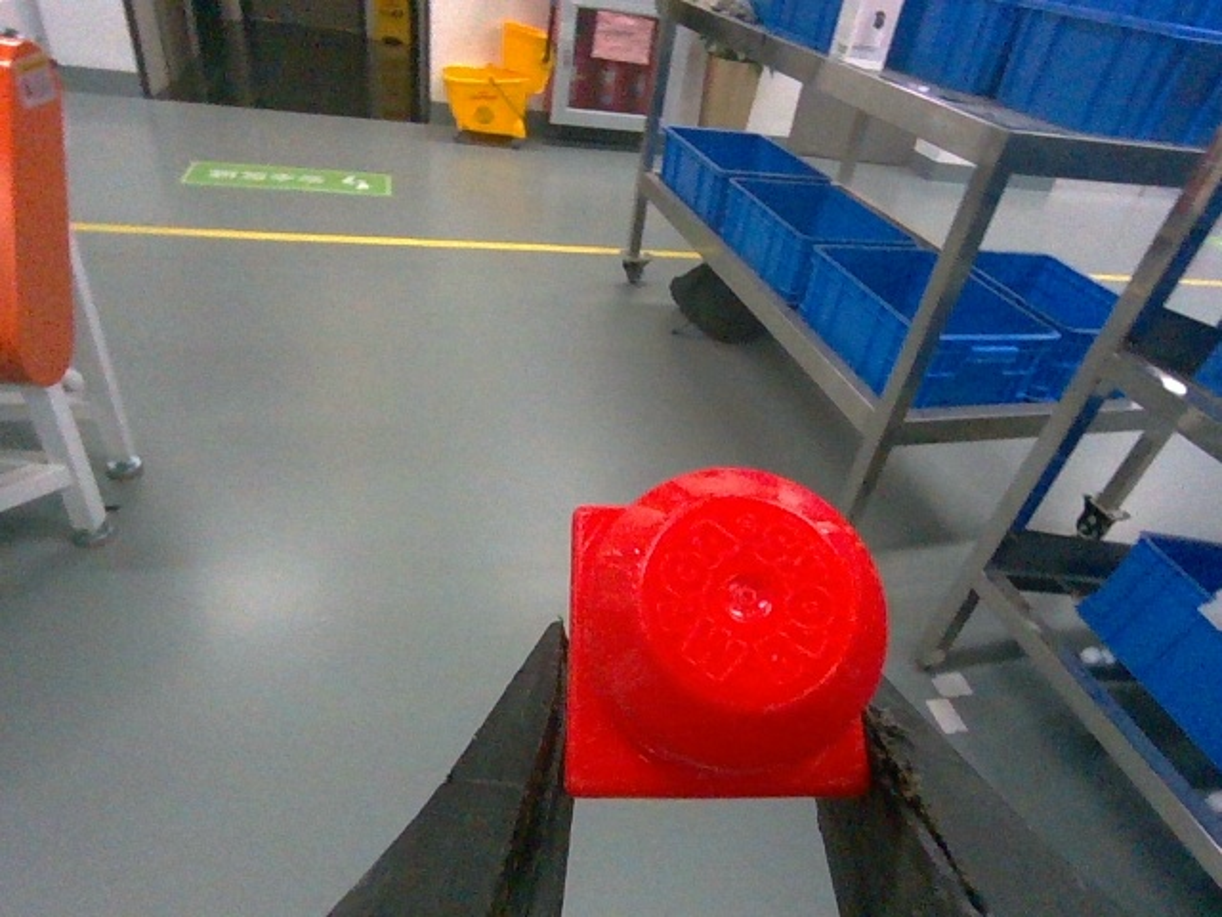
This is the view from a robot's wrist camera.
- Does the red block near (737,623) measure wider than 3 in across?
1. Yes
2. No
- 2
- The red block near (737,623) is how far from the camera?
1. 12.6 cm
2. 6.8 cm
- 2
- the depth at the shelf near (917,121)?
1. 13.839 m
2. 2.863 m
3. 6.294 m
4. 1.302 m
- 4
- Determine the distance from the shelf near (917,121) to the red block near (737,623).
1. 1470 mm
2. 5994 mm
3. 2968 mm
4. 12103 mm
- 1
